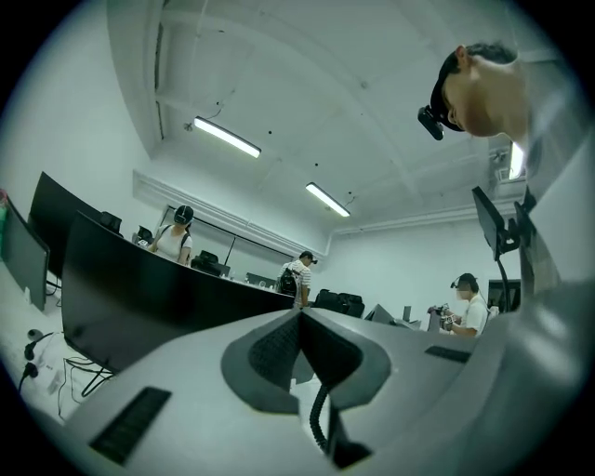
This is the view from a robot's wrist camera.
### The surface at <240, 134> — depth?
Roughly 2.25 meters

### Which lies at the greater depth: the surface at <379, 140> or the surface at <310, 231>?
The surface at <310, 231>

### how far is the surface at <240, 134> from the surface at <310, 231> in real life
Roughly 3.01 meters

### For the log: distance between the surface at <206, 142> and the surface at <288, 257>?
Roughly 3.60 meters

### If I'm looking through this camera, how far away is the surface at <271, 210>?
Roughly 3.60 meters

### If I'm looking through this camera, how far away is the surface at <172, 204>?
Roughly 2.55 meters

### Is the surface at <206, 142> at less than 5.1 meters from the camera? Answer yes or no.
Yes

